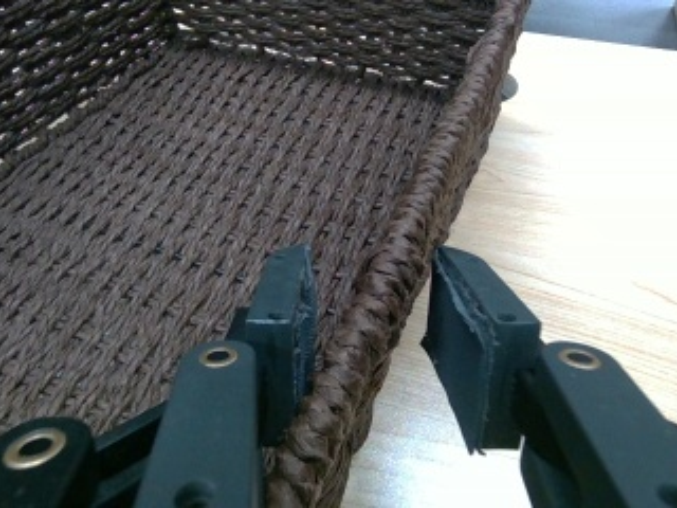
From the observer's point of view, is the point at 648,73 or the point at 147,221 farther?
the point at 648,73

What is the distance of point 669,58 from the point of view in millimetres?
345

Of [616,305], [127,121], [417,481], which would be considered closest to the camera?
[417,481]

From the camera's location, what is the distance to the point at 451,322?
0.087m

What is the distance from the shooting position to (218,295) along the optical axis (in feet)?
0.675

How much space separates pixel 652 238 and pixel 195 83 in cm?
29.2

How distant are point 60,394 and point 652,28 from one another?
1.936 m

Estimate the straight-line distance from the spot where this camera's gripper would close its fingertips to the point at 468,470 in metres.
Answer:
0.108

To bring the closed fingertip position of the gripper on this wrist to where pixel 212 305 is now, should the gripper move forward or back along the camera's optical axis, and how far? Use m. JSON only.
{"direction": "forward", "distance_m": 0.090}

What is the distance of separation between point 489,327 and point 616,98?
319mm

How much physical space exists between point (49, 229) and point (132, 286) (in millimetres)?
64

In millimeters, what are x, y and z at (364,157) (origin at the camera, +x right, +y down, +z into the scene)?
(15, -54, 259)

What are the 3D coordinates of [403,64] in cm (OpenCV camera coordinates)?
(4.1, -12.0, 29.2)

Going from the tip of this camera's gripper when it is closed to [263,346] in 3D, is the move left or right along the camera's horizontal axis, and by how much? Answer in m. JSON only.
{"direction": "left", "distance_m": 0.020}

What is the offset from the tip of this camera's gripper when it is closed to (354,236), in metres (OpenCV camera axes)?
(0.000, -0.015, 0.110)

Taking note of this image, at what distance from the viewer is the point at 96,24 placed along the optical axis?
0.950 ft

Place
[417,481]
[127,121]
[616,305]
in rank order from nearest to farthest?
[417,481]
[616,305]
[127,121]

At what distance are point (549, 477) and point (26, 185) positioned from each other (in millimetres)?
287

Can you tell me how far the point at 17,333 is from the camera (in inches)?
7.76

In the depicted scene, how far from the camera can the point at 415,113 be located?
27.8cm

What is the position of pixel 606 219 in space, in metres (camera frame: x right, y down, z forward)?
(0.146, -0.019, 0.251)

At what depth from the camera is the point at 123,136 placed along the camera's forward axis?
0.907 ft

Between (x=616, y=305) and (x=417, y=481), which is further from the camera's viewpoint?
(x=616, y=305)

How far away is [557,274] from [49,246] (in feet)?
0.833

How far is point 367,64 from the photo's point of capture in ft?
0.994

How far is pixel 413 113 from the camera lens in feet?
0.913
